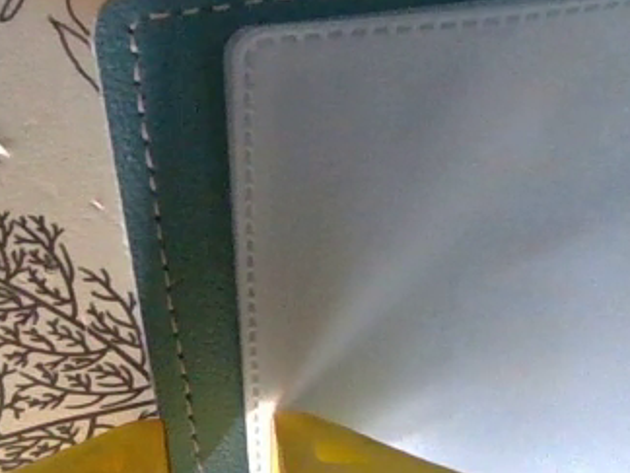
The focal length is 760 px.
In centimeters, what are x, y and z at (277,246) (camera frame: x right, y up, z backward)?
(-0.4, -0.1, -8.2)

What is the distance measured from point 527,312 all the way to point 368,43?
0.043m

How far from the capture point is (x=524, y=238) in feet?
0.308

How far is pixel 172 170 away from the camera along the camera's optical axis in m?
0.075

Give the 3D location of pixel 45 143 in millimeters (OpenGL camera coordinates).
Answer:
(-27, 9, -74)

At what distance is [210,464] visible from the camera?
0.094m

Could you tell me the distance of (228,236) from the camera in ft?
0.263

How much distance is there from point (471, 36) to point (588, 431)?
0.203ft

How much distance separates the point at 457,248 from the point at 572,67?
0.023 metres

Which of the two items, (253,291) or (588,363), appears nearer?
(253,291)

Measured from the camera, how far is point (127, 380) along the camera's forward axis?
9.0 centimetres

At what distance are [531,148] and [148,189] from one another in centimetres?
4.3

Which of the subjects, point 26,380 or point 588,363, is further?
point 588,363

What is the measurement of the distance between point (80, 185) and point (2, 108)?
12 mm

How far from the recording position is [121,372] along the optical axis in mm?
89

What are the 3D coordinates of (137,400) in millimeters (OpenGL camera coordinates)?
(-22, -20, -91)

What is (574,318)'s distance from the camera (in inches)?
4.05

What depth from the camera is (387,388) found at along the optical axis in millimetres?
96

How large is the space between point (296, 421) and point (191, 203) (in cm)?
2.9

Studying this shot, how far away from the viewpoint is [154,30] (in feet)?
0.226

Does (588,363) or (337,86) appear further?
(588,363)
